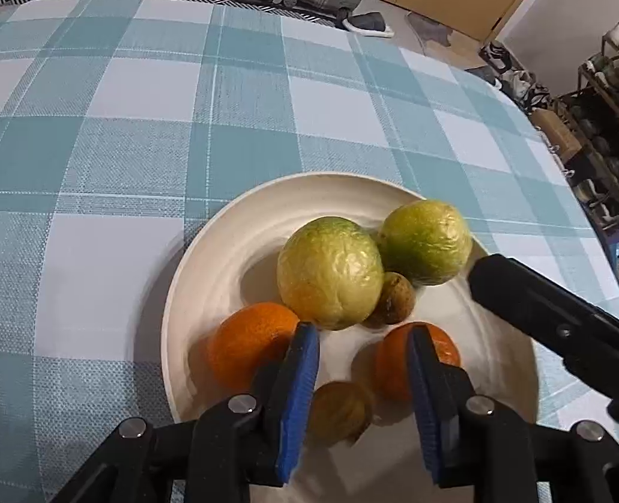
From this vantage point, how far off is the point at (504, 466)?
5.7 cm
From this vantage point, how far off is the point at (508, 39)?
248.7 cm
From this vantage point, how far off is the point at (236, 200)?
20.9 cm
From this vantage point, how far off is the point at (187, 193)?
24.1 cm
